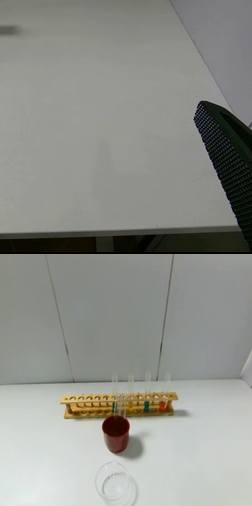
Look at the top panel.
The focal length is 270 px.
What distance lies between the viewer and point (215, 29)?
47.3 centimetres

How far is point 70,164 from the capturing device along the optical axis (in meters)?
0.32

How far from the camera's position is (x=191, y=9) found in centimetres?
55.4

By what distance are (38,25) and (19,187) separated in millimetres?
363

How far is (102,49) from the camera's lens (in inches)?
19.43

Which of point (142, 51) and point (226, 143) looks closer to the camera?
point (226, 143)

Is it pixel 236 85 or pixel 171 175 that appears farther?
pixel 236 85

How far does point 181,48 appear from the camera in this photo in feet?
1.74

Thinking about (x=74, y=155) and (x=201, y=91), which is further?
(x=201, y=91)

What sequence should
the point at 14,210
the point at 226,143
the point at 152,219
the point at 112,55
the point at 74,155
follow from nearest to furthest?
the point at 226,143 → the point at 14,210 → the point at 152,219 → the point at 74,155 → the point at 112,55

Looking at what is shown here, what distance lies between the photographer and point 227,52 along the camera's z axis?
44.5 centimetres

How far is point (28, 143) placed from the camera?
333mm

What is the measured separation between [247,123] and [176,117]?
92 mm

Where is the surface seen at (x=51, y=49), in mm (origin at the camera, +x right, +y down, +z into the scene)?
(-134, -138, 475)

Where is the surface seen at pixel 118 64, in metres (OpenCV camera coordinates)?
(-0.014, -0.105, 0.472)

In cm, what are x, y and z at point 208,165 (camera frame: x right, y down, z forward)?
(9.6, 4.7, 35.3)

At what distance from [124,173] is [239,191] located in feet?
0.75

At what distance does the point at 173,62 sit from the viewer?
49.4 centimetres

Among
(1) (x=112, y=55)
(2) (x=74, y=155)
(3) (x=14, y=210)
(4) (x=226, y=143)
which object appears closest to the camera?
(4) (x=226, y=143)

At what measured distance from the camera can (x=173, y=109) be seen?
16.32 inches

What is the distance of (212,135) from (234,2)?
0.37m

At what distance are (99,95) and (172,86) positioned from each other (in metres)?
0.12

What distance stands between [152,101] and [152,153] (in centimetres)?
9.9
